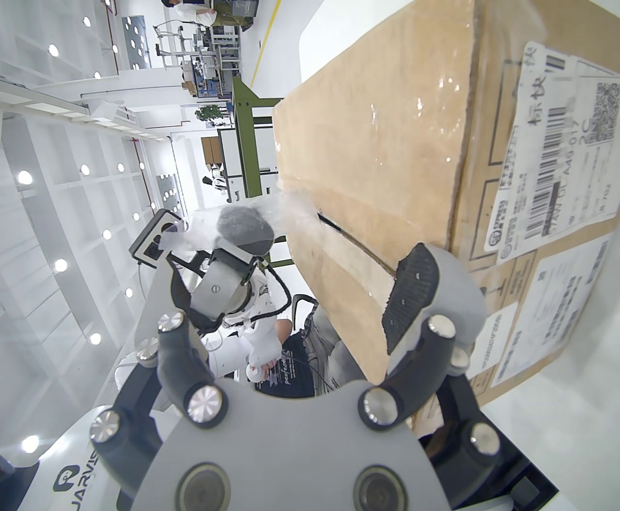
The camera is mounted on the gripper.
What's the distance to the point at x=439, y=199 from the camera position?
91 mm from the camera.
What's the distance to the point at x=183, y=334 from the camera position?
75 mm from the camera.
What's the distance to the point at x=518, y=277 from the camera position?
109 mm from the camera.
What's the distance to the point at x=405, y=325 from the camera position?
80 mm from the camera.
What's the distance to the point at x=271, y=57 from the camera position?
2785 mm from the camera.
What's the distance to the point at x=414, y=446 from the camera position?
47 mm from the camera.
